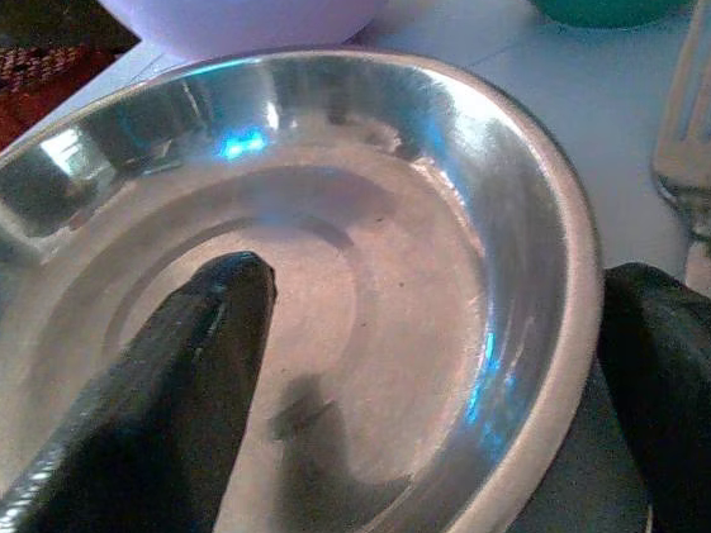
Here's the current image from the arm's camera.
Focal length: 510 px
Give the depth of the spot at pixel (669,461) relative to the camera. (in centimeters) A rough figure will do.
7
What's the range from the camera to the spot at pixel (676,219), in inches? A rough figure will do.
5
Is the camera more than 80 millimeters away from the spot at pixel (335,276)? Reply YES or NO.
YES
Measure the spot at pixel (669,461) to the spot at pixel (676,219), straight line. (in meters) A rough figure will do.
0.07
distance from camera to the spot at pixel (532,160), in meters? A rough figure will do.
0.10
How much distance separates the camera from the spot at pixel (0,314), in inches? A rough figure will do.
6
